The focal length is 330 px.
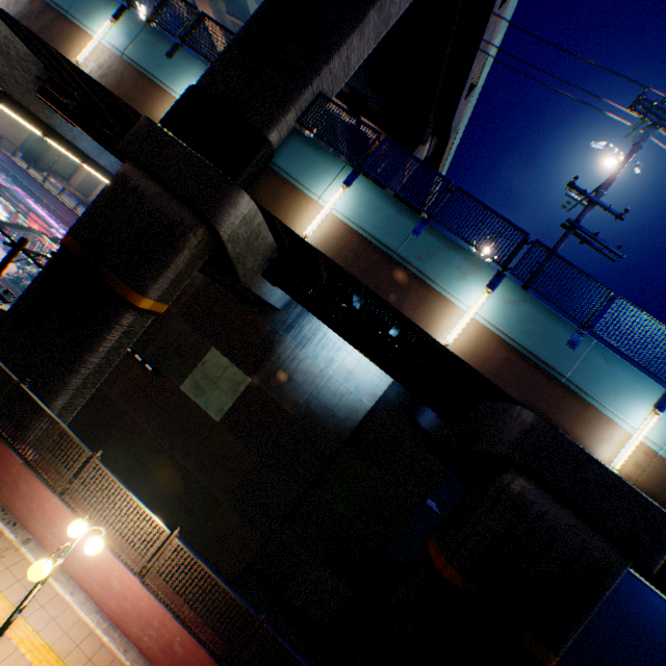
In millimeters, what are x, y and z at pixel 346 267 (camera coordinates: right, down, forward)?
(377, -1884, 9648)

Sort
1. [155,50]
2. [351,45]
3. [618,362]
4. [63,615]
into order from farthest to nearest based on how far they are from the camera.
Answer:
[155,50] → [351,45] → [618,362] → [63,615]

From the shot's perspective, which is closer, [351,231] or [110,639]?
[110,639]

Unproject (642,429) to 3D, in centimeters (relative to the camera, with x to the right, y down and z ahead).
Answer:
(782, 243, 841)

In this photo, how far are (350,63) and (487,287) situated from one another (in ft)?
26.7

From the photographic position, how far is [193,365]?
19.0 meters

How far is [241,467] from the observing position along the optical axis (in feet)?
59.6

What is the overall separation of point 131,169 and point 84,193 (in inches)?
2593

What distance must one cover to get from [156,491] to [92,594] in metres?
12.7

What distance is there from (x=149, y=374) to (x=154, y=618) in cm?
1450

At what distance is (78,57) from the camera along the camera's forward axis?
441 inches

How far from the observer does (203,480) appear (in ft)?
60.0

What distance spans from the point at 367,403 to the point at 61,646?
1373 cm

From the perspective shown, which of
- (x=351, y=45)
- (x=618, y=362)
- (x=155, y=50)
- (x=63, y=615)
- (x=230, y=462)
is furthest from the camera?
(x=230, y=462)

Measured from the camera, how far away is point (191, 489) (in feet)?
60.1

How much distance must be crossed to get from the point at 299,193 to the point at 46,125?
57.1ft

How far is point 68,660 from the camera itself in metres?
6.04

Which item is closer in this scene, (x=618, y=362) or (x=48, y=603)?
(x=48, y=603)

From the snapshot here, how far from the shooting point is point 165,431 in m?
18.8

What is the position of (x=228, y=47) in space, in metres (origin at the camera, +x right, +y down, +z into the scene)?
(-3.13, -8.55, 9.97)

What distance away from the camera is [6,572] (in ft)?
21.3

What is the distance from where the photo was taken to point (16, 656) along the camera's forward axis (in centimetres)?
564

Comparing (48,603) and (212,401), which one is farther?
(212,401)
